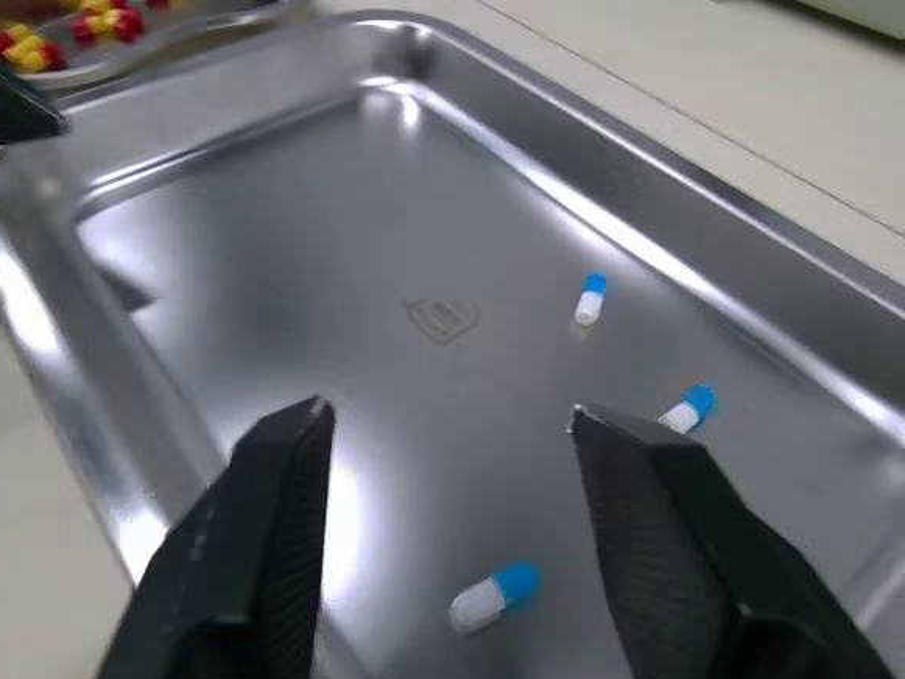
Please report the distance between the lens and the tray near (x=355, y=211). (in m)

around 0.235 m

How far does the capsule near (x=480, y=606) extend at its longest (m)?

around 0.023 m

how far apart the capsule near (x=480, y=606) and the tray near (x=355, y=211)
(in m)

around 0.154 m

